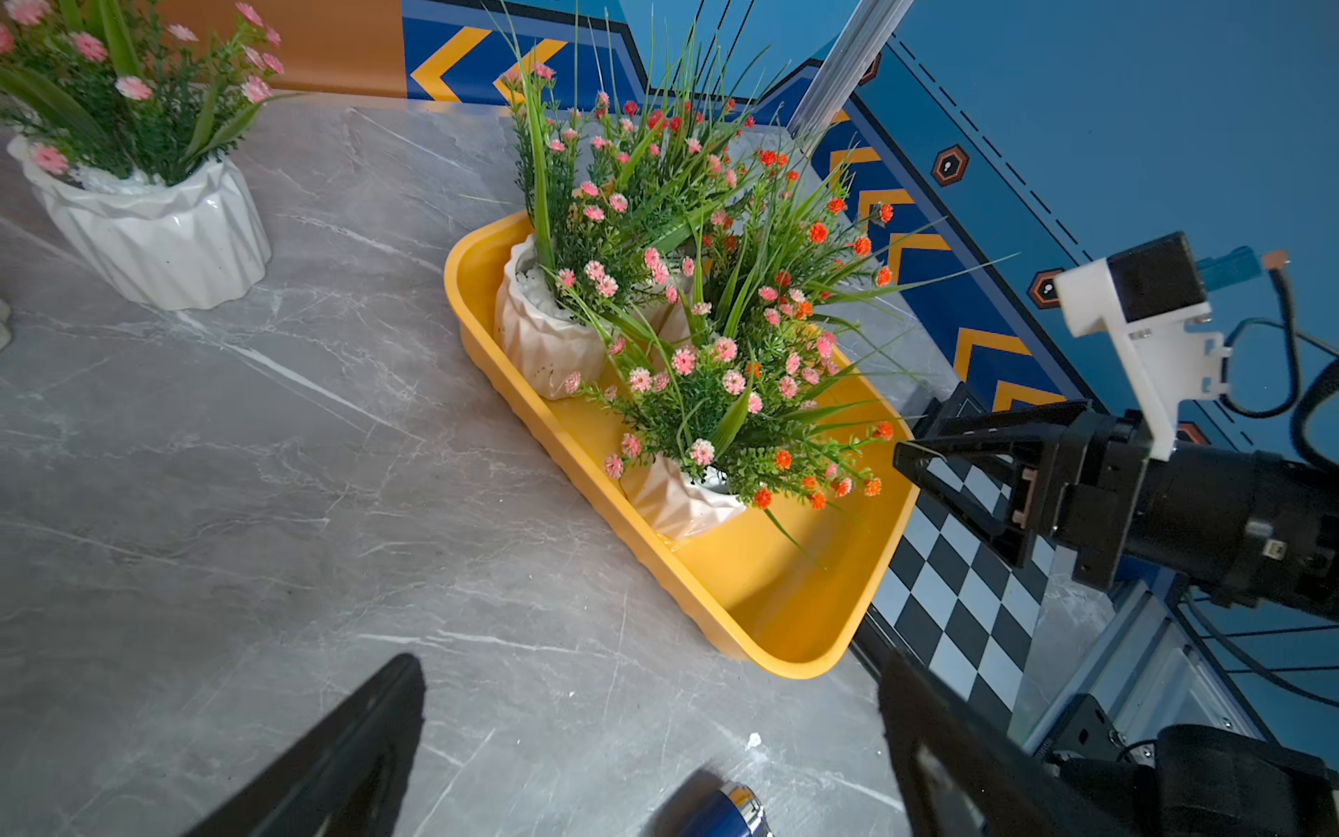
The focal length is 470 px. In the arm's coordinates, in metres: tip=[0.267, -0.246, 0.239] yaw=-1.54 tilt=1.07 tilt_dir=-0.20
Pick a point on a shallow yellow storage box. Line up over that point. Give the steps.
Shallow yellow storage box: at (774, 602)
Spot straight below the gripper: (508, 705)
Gap right in the picture: about 0.185 m
Gap up in the picture: about 0.063 m
Picture right, in the arm's axes = (cos(yaw), sin(yaw)) = (cos(-1.54), sin(-1.54)) = (0.031, -1.000)
Picture up, in the arm's axes = (-sin(yaw), cos(yaw)) = (1.000, 0.031)
Move = gap right * picture right + gap up * picture up = 0.185 * (0.031, -1.000) + 0.063 * (1.000, 0.031) = (0.069, -0.183) m
New position = tip + move = (0.267, -0.246) + (0.069, -0.183) = (0.336, -0.429) m
Distance to move = sqrt(0.069^2 + (-0.183)^2) = 0.196 m
Lined up before the move (within 0.02 m)? 0.196 >= 0.02, so no
